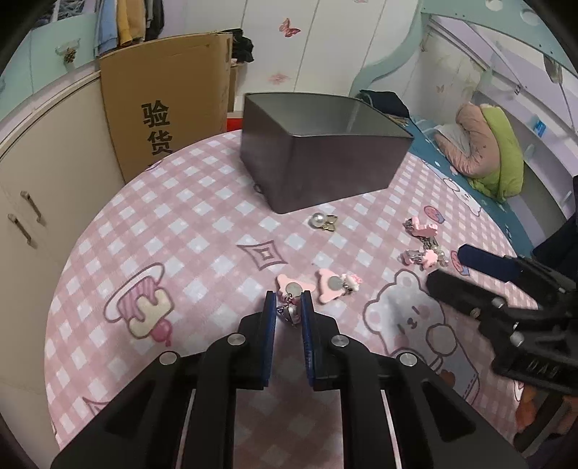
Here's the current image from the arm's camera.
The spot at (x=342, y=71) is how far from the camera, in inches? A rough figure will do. Roughly 44 inches.
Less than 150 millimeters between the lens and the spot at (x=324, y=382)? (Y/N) Y.
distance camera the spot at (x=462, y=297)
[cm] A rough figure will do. Roughly 9 centimeters.
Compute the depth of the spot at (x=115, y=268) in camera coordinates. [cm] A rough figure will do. Roughly 12 centimeters.
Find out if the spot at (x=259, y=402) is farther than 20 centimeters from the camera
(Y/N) N.
